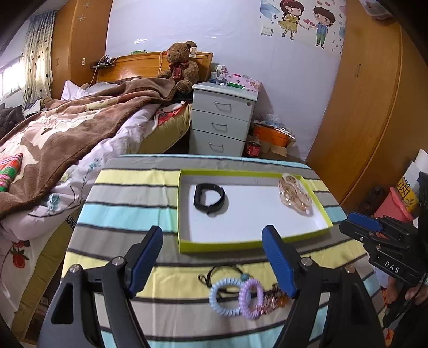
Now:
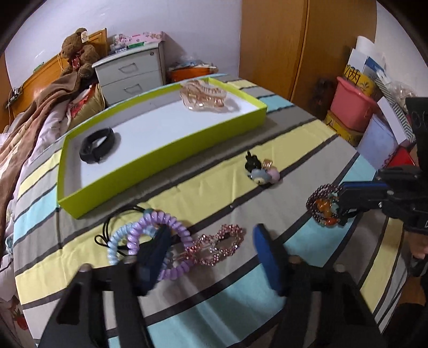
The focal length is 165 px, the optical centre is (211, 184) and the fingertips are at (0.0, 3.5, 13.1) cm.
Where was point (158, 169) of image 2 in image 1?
[254, 247]
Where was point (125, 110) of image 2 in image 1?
[235, 176]
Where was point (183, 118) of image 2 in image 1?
[276, 208]
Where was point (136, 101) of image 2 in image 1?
[245, 174]
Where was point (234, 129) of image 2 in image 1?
[307, 237]
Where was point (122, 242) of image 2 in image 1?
[219, 286]
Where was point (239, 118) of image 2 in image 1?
[314, 233]
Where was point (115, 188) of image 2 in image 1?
[226, 249]
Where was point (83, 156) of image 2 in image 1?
[196, 204]
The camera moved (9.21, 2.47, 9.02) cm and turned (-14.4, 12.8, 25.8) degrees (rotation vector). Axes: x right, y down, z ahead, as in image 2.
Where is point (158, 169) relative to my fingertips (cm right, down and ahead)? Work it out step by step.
Same point in image 1: (254, 247)
Lens distortion: too large to triangulate
Depth ≈ 16.5 cm
Right of the camera ≈ -5.5 cm
Down from the camera ≈ -1.5 cm
From the fingertips = (right, down, depth) - fingertips = (-5.5, -1.5, 16.5) - (0.0, 3.5, 13.1) = (-5.5, -5.0, 3.4) cm
Between the fingers? no
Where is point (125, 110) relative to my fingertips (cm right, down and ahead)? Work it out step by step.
Same point in image 1: (235, 176)
Lens distortion: too large to triangulate
Depth ≈ 22.5 cm
Right of the camera ≈ -14.2 cm
Down from the camera ≈ -12.2 cm
From the fingertips = (right, down, depth) - fingertips = (-14.2, -12.2, 22.5) - (0.0, 3.5, 13.1) = (-14.2, -15.7, 9.4) cm
Between the fingers? no
